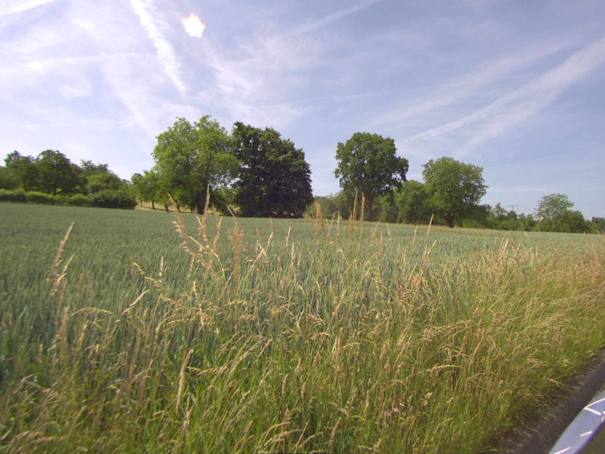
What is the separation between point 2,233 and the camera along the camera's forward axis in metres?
7.73

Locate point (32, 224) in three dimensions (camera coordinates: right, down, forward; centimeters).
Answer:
(-816, -8, 1116)

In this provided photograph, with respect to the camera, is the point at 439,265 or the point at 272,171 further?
the point at 272,171

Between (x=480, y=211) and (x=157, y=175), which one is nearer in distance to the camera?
(x=157, y=175)

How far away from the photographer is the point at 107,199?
196 ft

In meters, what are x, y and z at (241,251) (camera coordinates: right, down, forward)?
(-0.94, 0.36, 5.74)

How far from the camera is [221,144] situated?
1967 inches

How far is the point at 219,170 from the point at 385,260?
141 feet

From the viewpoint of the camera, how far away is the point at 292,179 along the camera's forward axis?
5207 centimetres

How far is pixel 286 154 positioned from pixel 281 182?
387 centimetres

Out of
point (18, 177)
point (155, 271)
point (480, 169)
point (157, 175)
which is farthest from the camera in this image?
point (480, 169)

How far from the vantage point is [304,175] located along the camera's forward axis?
168 feet

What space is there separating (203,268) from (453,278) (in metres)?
3.51

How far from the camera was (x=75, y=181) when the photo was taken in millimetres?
63780

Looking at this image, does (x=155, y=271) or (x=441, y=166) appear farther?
(x=441, y=166)

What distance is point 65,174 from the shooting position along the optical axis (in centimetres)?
6881

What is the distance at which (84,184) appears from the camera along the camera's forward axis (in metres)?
66.0

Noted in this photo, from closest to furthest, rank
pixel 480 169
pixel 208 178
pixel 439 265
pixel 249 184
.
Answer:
1. pixel 439 265
2. pixel 249 184
3. pixel 208 178
4. pixel 480 169

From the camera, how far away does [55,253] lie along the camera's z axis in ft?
14.5

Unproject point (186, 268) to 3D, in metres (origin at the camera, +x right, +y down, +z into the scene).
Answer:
(-1.43, 0.49, 4.61)

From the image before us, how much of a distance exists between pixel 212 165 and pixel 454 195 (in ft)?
174

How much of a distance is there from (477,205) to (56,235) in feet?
275

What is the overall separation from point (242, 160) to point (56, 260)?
1838 inches
